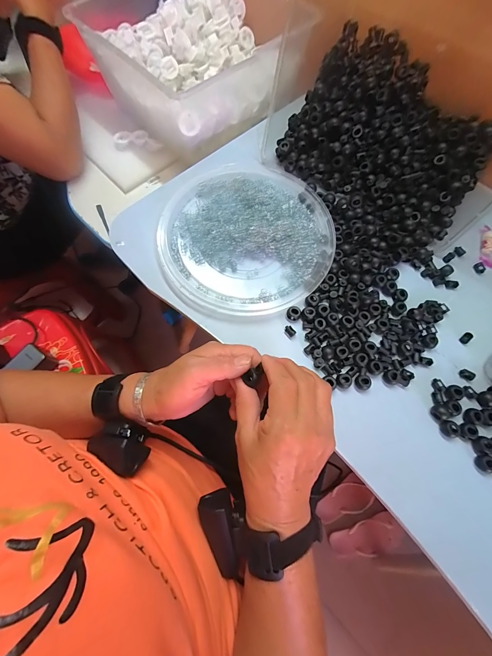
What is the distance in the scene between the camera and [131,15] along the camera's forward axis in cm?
50.9

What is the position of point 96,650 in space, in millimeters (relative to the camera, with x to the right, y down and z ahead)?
(-76, 164, 145)

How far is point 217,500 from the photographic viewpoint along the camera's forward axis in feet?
0.917

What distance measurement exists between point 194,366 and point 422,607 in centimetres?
104.7

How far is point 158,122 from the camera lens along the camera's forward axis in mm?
501

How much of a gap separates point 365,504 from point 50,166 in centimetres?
114.4

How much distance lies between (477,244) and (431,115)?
0.189 metres

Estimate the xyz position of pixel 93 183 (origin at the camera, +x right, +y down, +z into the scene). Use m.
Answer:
(-0.278, -0.262, 0.506)

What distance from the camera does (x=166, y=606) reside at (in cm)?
18.4

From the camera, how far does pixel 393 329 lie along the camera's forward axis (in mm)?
358

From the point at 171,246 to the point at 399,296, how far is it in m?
0.306

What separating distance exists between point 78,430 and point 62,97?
20.17 inches

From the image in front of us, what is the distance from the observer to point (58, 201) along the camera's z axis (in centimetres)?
59.4

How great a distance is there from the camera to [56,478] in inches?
8.05

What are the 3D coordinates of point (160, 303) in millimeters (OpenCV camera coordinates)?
(-345, -98, 1136)

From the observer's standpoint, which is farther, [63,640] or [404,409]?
[404,409]

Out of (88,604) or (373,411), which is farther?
(373,411)

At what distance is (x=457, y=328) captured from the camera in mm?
369

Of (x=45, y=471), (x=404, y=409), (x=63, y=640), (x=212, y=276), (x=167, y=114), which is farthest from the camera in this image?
(x=404, y=409)

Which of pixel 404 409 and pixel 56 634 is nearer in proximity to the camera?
pixel 56 634

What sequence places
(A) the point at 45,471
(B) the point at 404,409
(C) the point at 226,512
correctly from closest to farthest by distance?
1. (A) the point at 45,471
2. (C) the point at 226,512
3. (B) the point at 404,409

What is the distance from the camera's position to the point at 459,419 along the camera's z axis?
1.062 ft

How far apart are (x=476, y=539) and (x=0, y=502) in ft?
1.802
